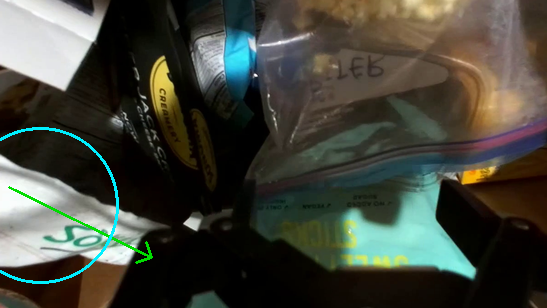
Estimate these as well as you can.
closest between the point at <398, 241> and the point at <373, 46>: the point at <373, 46>
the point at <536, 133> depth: 23 cm
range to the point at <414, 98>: 24 cm
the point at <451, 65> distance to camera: 23 cm
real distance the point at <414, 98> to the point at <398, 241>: 12 cm
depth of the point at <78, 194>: 18 cm
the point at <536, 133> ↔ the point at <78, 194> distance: 30 cm
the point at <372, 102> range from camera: 24 cm
